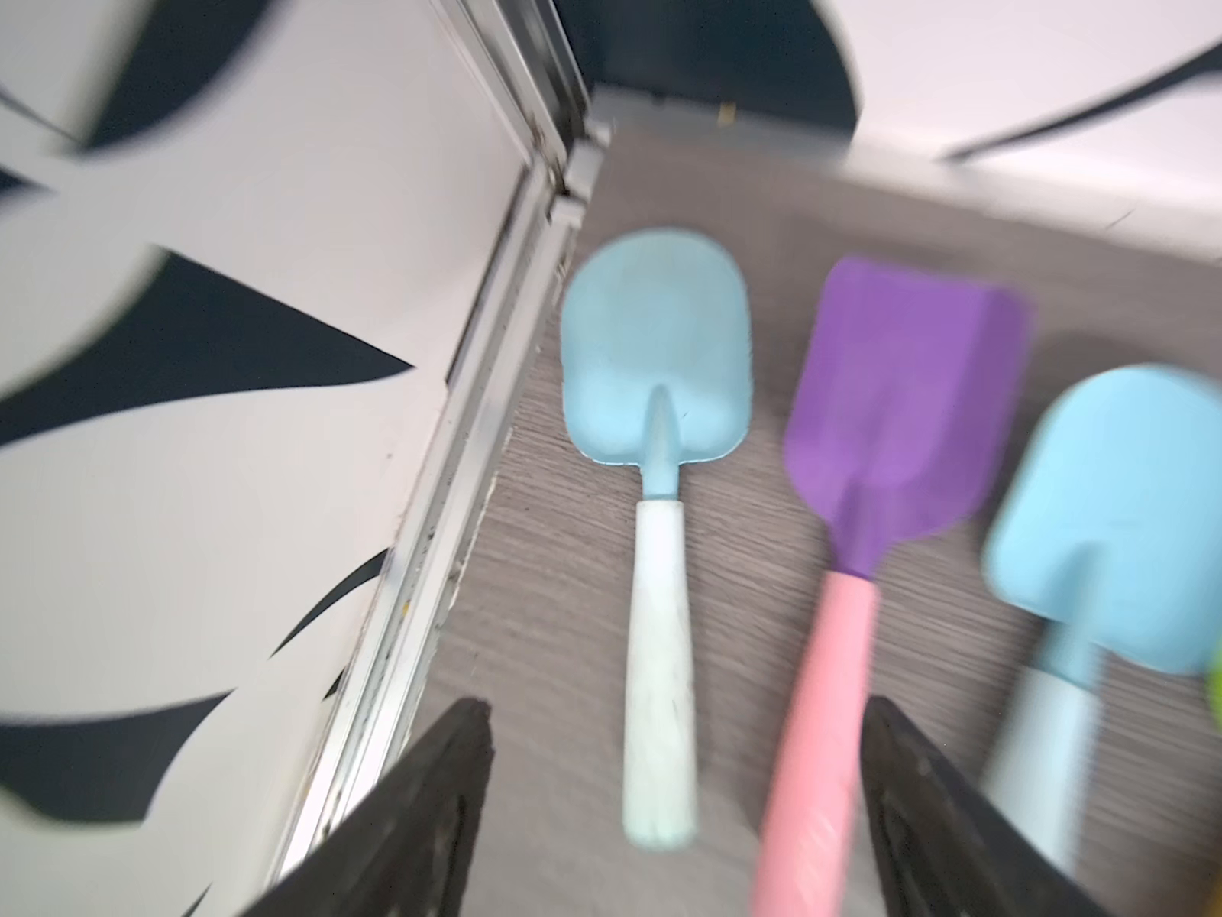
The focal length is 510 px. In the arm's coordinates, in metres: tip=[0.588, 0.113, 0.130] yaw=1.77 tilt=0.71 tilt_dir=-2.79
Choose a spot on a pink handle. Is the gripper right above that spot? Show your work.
Pink handle: pixel (813, 791)
Spot straight below the gripper: (695, 656)
Error right in the picture ≈ 0.036 m
Error up in the picture ≈ -0.035 m
Picture right, in the arm's axes = (cos(yaw), sin(yaw)) = (cos(1.77), sin(1.77)) = (-0.198, 0.980)
Picture up, in the arm's axes = (-sin(yaw), cos(yaw)) = (-0.980, -0.198)
Move = error right * picture right + error up * picture up = 0.036 * (-0.198, 0.980) + (-0.035) * (-0.980, -0.198) = (0.027, 0.042) m
Target = tip + move = (0.588, 0.113) + (0.027, 0.042) = (0.615, 0.155) m
Length of the move = sqrt(0.027^2 + 0.042^2) = 0.050 m
Lined up (within 0.02 m)? 0.050 >= 0.02, so no
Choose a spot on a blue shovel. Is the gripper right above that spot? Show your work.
Blue shovel: pixel (655, 313)
Spot straight below the gripper: (695, 656)
Error right in the picture ≈ -0.012 m
Error up in the picture ≈ 0.117 m
Picture right, in the arm's axes = (cos(yaw), sin(yaw)) = (cos(1.77), sin(1.77)) = (-0.198, 0.980)
Picture up, in the arm's axes = (-sin(yaw), cos(yaw)) = (-0.980, -0.198)
Move = error right * picture right + error up * picture up = -0.012 * (-0.198, 0.980) + 0.117 * (-0.980, -0.198) = (-0.112, -0.035) m
Target = tip + move = (0.588, 0.113) + (-0.112, -0.035) = (0.476, 0.078) m
Length of the move = sqrt((-0.112)^2 + (-0.035)^2) = 0.117 m
Lined up (within 0.02 m)? 0.117 >= 0.02, so no
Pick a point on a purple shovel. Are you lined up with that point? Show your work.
Purple shovel: pixel (919, 341)
Spot straight below the gripper: (695, 656)
Error right in the picture ≈ 0.081 m
Error up in the picture ≈ 0.100 m
Picture right, in the arm's axes = (cos(yaw), sin(yaw)) = (cos(1.77), sin(1.77)) = (-0.198, 0.980)
Picture up, in the arm's axes = (-sin(yaw), cos(yaw)) = (-0.980, -0.198)
Move = error right * picture right + error up * picture up = 0.081 * (-0.198, 0.980) + 0.100 * (-0.980, -0.198) = (-0.114, 0.060) m
Target = tip + move = (0.588, 0.113) + (-0.114, 0.060) = (0.474, 0.173) m
Length of the move = sqrt((-0.114)^2 + 0.060^2) = 0.129 m
Lined up (within 0.02 m)? 0.129 >= 0.02, so no
